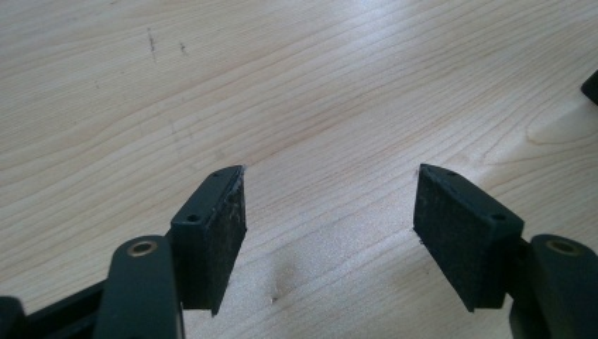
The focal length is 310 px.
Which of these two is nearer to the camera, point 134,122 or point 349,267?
point 349,267

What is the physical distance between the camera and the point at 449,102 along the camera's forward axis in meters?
0.170

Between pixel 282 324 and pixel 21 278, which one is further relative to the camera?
pixel 21 278

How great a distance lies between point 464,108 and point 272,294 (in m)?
0.139

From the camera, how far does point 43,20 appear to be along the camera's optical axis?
257 mm

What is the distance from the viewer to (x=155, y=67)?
8.36 inches

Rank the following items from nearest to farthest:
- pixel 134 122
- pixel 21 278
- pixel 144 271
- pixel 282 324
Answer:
pixel 144 271
pixel 282 324
pixel 21 278
pixel 134 122

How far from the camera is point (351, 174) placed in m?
0.156

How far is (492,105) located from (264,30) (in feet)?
0.507

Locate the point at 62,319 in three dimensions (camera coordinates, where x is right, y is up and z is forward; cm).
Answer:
(-4.7, -3.0, 6.0)

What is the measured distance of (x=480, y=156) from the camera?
152 millimetres

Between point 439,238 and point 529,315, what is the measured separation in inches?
1.20

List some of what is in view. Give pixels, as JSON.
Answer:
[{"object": "stapler", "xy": [591, 86]}]

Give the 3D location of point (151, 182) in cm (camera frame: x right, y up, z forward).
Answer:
(-8.1, -0.7, 16.7)

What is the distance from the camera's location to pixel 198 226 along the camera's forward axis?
70 mm

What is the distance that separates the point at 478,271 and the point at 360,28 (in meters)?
0.181

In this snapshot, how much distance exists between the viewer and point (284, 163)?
0.164m

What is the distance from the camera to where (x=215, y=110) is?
18.7 centimetres
